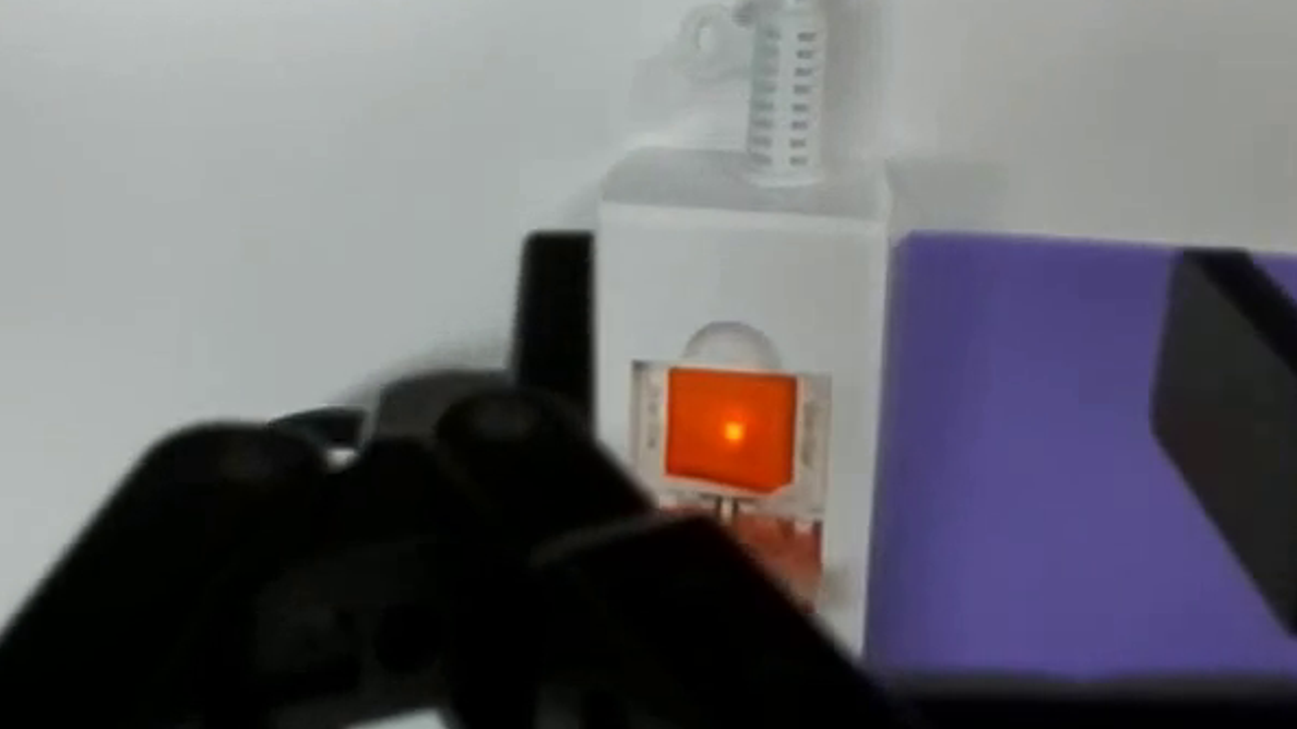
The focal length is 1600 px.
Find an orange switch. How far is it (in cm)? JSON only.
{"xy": [730, 407], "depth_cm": 26.8}
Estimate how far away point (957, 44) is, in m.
0.287
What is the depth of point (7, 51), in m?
0.314
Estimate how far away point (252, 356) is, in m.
0.321
